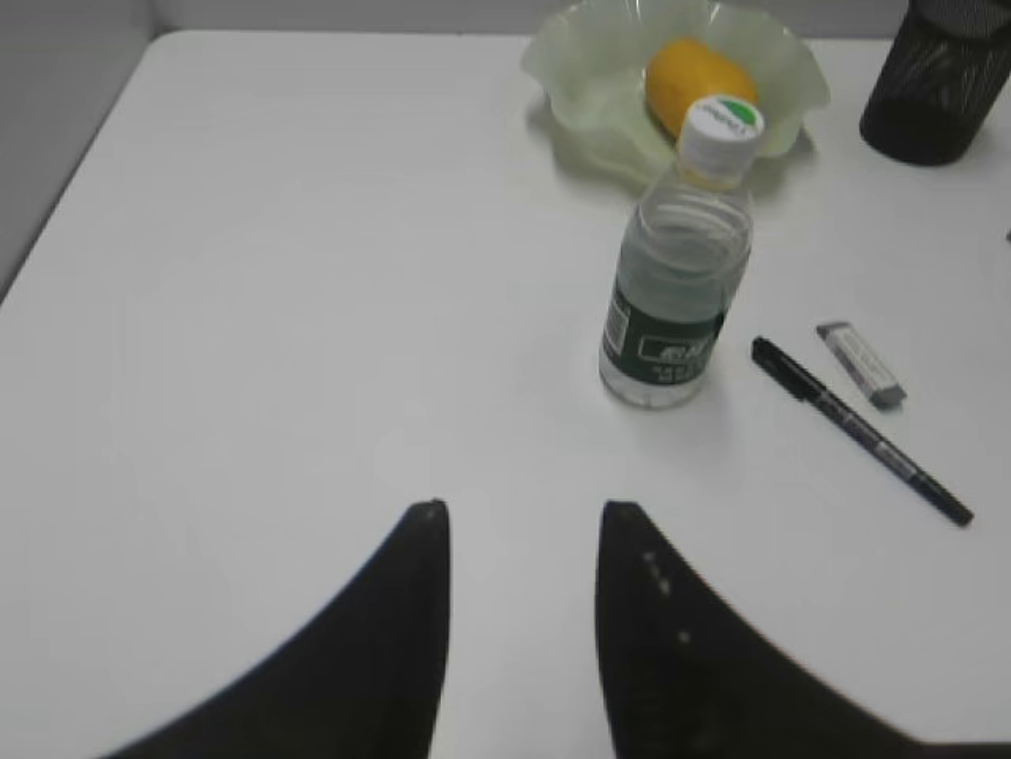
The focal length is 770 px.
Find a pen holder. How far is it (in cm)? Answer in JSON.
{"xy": [940, 87], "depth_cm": 51.0}
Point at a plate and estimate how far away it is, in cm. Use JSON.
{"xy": [577, 71], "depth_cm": 58.4}
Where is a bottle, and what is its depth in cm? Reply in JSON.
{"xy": [678, 269], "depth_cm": 33.1}
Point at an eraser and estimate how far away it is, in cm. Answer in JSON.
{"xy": [861, 361], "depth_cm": 42.1}
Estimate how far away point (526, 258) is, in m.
0.483
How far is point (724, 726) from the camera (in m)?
0.065
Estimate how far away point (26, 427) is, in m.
0.397
